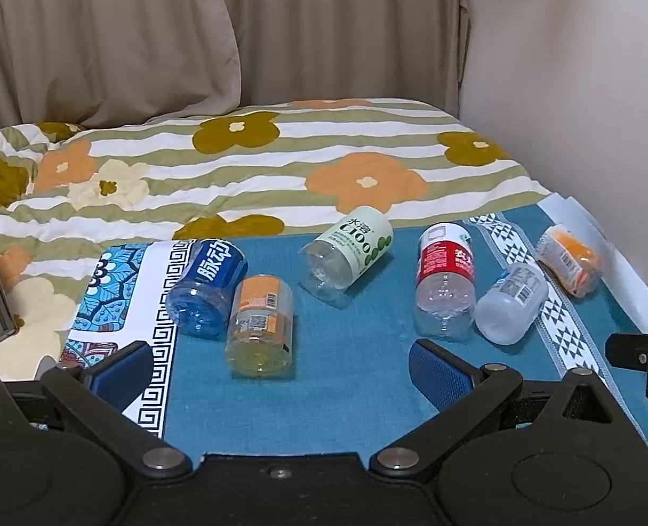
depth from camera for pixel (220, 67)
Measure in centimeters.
119.3
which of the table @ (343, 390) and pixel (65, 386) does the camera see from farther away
table @ (343, 390)
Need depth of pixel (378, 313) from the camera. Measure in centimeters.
41.7
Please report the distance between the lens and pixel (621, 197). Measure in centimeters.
79.6
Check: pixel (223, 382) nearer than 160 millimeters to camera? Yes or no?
No.
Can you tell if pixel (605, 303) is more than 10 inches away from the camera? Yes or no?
Yes.
